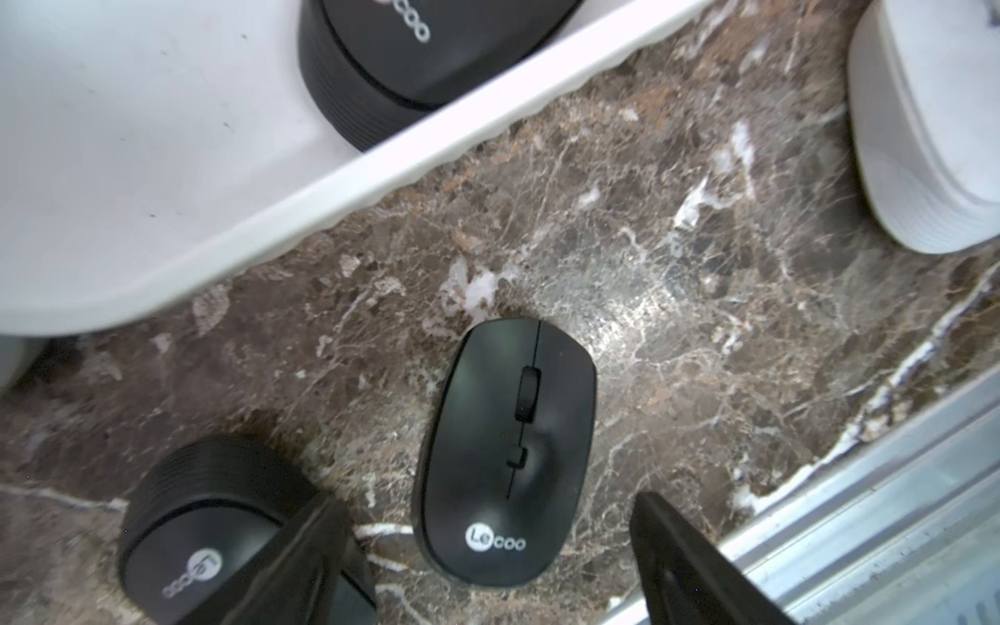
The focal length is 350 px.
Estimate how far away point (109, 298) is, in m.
0.064
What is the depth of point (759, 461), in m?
0.155
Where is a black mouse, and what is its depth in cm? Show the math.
Location: (505, 452)
Edges: (429, 431), (584, 474)
Apparent size = √((584 − 429)² + (474 − 431)²) = 161 px
Real size ≈ 5.6 cm
Depth = focal length × real size ÷ apparent size = 350 × 5.6 ÷ 161 = 12.2 cm
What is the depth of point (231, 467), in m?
0.117
